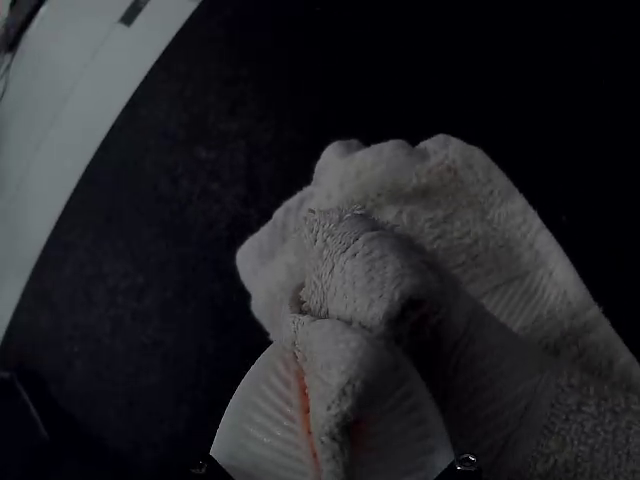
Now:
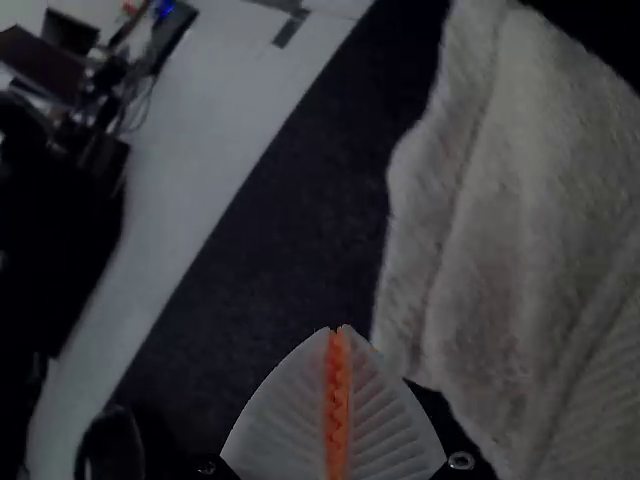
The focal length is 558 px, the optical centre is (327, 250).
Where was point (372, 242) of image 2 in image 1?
[201, 203]
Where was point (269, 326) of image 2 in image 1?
[121, 281]
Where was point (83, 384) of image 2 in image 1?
out of view
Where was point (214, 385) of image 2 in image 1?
[80, 338]
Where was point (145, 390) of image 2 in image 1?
[23, 351]
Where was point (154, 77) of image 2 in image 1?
[12, 54]
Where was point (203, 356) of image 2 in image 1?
[69, 313]
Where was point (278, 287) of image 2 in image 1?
[126, 247]
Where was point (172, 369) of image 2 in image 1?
[43, 328]
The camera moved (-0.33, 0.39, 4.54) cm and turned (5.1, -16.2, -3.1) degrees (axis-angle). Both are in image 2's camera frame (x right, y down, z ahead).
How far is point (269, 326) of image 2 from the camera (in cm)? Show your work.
In image 1: (121, 281)
Lens distortion: too large to triangulate
Depth by eye ≈ 29.1 cm
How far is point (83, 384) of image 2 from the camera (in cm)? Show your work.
In image 1: out of view, so can't triangulate
Depth by eye ≈ 58.0 cm
